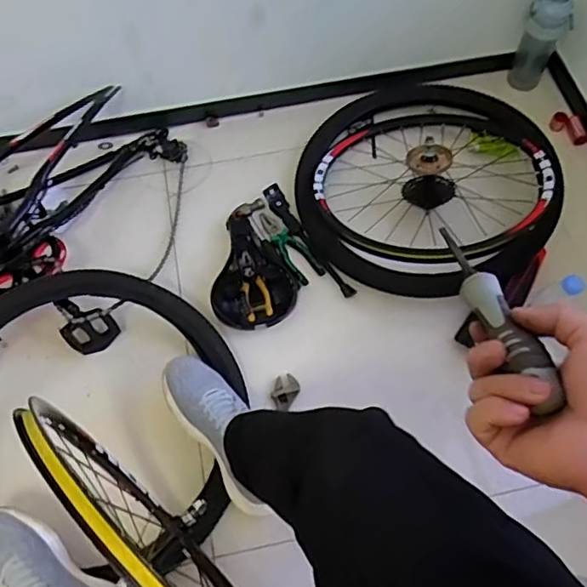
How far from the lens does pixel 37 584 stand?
2.552 feet

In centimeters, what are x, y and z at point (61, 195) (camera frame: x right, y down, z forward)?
(-49.7, -21.1, 122.1)

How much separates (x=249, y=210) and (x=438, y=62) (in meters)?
0.556

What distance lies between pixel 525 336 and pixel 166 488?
732 millimetres

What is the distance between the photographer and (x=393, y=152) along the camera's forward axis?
1199 mm

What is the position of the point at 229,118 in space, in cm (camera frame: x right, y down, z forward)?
(-14.5, -39.5, 128.7)

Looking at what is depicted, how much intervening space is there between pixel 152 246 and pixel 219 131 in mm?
321

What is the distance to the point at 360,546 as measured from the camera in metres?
0.487

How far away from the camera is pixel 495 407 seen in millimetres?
369

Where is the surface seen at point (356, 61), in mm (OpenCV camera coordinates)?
(138, -513, 1261)

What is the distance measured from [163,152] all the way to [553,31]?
84.0 centimetres

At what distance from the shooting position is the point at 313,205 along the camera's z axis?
1.115 metres

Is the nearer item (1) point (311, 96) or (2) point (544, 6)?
(2) point (544, 6)

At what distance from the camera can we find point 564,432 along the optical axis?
1.110 ft

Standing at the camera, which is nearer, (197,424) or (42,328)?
(197,424)

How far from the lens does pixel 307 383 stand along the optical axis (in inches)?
40.81

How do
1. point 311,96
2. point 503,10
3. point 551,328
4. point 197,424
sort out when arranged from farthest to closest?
point 311,96 → point 503,10 → point 197,424 → point 551,328

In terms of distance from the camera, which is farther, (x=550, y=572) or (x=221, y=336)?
(x=221, y=336)

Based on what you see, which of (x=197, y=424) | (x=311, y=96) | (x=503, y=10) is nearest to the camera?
(x=197, y=424)

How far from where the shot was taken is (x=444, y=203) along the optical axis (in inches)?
42.52

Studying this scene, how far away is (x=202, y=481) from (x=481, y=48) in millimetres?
1061

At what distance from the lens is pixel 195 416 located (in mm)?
896

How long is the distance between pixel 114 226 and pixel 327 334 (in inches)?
19.39
